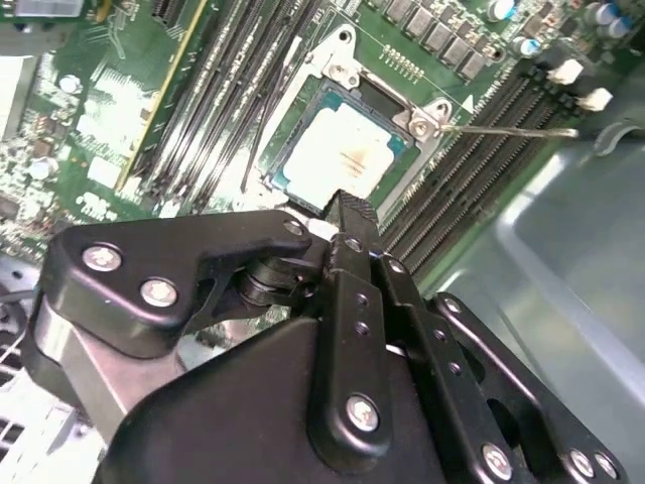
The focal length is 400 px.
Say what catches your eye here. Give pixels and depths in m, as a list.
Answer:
- cpu (343,155): 0.194 m

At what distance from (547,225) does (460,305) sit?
9.7 centimetres

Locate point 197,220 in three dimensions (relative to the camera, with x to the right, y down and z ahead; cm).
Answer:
(-3.0, -0.5, 9.7)

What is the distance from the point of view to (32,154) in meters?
0.196

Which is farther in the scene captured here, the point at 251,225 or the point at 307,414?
the point at 251,225

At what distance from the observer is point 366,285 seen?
10.4cm

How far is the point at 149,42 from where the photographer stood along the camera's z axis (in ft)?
0.573

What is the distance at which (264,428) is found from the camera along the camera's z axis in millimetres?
62

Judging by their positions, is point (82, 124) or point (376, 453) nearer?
point (376, 453)

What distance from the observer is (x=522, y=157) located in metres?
0.204

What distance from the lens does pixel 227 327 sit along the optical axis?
0.254 meters

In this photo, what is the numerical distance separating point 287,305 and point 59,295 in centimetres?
6.2

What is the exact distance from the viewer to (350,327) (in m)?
0.084

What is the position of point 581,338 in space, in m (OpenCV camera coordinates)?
(0.098, 0.038, 0.150)

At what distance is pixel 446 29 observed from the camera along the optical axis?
0.171m

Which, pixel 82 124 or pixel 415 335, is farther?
pixel 82 124

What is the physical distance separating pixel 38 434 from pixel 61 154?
0.513 feet

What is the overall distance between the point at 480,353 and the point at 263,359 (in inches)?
2.60
